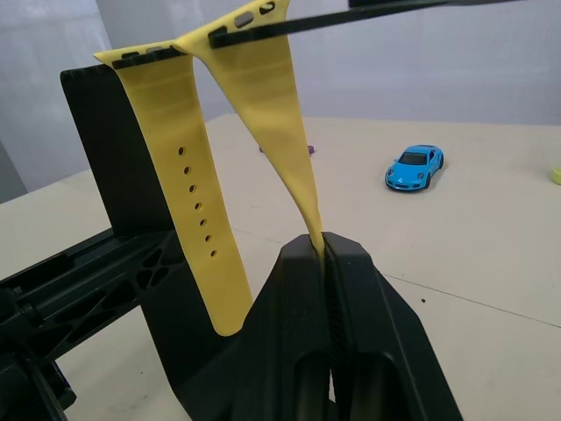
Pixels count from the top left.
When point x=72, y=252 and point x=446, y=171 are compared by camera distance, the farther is point x=446, y=171.
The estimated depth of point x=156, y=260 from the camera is one hundred thirty-four millimetres.
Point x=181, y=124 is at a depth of ninety-eight millimetres.
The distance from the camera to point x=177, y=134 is ninety-eight millimetres.
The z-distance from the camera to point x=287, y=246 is eighty-nine millimetres.
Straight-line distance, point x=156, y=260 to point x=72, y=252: twenty-nine millimetres.
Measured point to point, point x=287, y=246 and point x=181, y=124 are forty-six millimetres apart.
